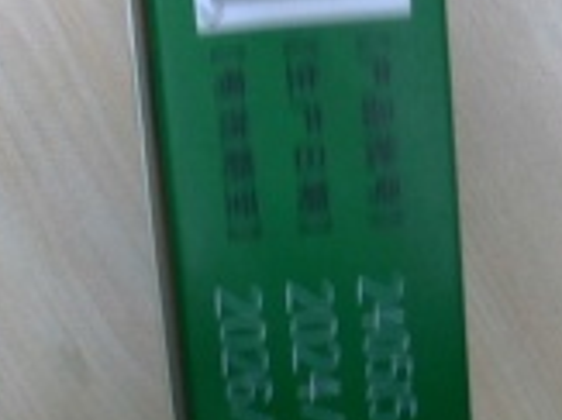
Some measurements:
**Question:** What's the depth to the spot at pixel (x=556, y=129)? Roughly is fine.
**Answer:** 210 mm

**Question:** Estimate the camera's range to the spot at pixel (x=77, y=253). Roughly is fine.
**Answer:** 210 mm

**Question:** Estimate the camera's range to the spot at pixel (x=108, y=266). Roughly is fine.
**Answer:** 210 mm

